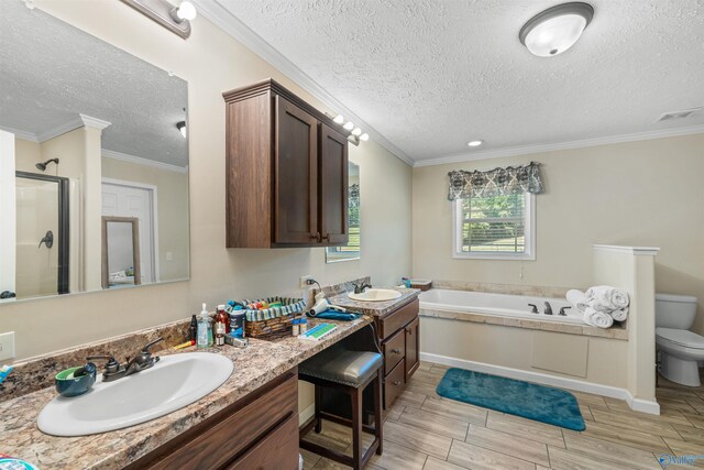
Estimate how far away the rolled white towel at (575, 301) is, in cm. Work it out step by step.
Edges: (578, 289), (578, 311)
True size ≈ 22.2 cm
Size in the image = 311 - 289 = 22 px
Focal length ≈ 300 px
Depth = focal length · true size / size in the image = 300 · 22.2 / 22 = 302.7 cm
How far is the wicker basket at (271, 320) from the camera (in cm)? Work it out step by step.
Edges: (243, 310), (304, 310)
True size ≈ 30.1 cm
Size in the image = 304 - 243 = 61 px
Depth = focal length · true size / size in the image = 300 · 30.1 / 61 = 148.0 cm
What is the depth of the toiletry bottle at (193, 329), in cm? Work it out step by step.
Edges: (193, 314), (192, 341)
True size ≈ 12.7 cm
Size in the image = √((193 - 192)² + (341 - 314)²) = 27 px
Depth = focal length · true size / size in the image = 300 · 12.7 / 27 = 141.1 cm
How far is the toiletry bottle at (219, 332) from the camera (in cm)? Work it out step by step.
Edges: (219, 321), (219, 346)
True size ≈ 11.1 cm
Size in the image = 346 - 321 = 25 px
Depth = focal length · true size / size in the image = 300 · 11.1 / 25 = 133.2 cm
